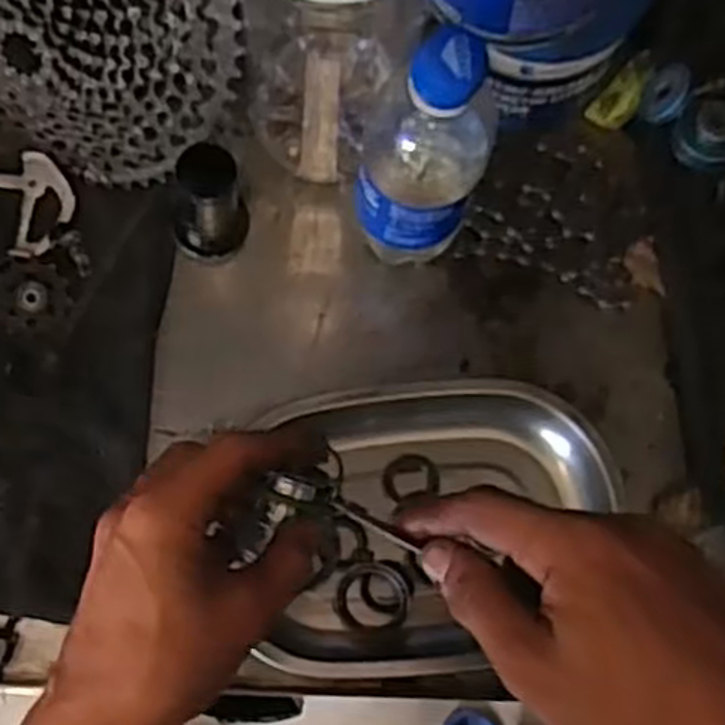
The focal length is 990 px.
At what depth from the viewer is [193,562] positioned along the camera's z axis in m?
0.365

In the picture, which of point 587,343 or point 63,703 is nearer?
point 63,703

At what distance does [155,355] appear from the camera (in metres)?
0.585

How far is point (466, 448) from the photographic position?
56.9cm

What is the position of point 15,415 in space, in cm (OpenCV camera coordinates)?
(-20.0, 3.0, 55.5)

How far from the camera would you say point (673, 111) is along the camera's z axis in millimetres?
575

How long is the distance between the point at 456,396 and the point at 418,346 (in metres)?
0.048

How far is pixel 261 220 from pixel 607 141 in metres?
0.204

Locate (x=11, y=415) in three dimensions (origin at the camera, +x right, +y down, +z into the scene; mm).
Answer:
(-203, 30, 555)

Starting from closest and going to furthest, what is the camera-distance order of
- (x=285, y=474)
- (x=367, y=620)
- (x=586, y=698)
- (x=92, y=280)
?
(x=586, y=698) < (x=285, y=474) < (x=367, y=620) < (x=92, y=280)

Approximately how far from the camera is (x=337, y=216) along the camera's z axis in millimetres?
617

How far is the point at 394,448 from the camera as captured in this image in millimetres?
567

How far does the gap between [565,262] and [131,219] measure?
0.828 feet

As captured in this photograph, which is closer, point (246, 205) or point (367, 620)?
point (367, 620)

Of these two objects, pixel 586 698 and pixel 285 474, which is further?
pixel 285 474

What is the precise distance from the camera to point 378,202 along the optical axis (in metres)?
0.538

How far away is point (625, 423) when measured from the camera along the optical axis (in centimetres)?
58.3

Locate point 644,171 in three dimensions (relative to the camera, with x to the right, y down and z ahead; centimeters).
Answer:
(15.7, -10.4, 62.2)

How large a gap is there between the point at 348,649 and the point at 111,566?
0.663 ft

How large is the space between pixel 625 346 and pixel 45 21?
0.356 m

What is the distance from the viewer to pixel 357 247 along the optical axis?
2.009ft

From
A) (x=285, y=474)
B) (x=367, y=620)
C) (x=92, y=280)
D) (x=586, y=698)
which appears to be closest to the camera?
(x=586, y=698)
